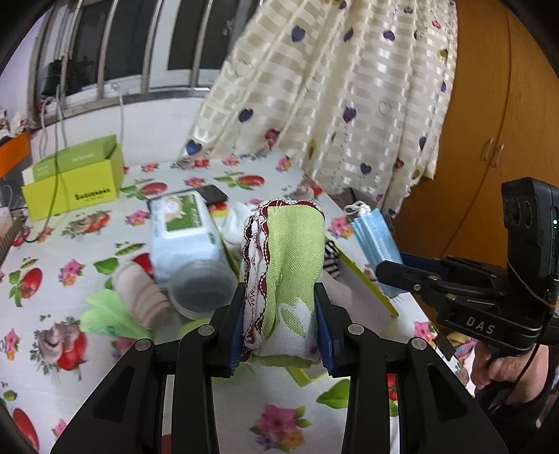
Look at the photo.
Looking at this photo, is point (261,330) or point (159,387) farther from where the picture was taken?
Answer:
Point (261,330).
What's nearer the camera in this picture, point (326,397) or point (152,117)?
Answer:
Point (326,397).
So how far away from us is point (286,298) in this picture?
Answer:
4.0 inches.
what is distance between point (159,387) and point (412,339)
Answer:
3.9 inches.
